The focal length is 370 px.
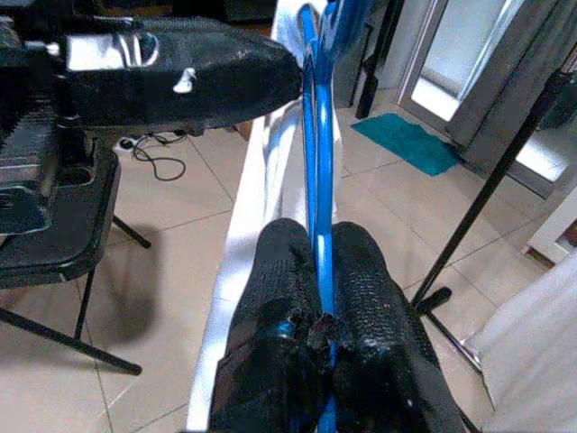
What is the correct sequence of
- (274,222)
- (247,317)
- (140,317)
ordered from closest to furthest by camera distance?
(247,317) < (274,222) < (140,317)

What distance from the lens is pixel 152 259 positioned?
109.1 centimetres

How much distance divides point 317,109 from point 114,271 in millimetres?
1110

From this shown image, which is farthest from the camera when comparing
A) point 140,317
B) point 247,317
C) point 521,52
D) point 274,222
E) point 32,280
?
point 521,52

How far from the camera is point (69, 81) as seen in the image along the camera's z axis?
0.313 ft

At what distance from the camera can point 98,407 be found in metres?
0.82

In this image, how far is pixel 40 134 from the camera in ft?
0.31

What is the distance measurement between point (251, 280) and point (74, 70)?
0.07 meters

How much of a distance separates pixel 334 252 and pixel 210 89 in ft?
0.20

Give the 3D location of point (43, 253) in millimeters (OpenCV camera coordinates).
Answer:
(-453, 72, 665)

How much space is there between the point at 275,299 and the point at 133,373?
3.159 feet

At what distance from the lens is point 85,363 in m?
0.89

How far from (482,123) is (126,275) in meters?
1.40

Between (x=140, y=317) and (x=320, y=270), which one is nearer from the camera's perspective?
(x=320, y=270)

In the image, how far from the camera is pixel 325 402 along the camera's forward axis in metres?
0.06

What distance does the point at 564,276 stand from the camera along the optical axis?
71.8cm

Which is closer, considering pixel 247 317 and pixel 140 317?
pixel 247 317

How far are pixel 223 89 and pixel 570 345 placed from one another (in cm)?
85.1

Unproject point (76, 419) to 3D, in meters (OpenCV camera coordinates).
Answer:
(-0.474, 0.457, 0.806)

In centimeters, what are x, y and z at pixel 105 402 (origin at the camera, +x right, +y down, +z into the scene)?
(-42.4, 43.5, 83.2)

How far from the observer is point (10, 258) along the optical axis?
2.129 feet

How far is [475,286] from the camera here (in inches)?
44.54

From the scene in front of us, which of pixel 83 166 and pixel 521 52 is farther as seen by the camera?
pixel 521 52
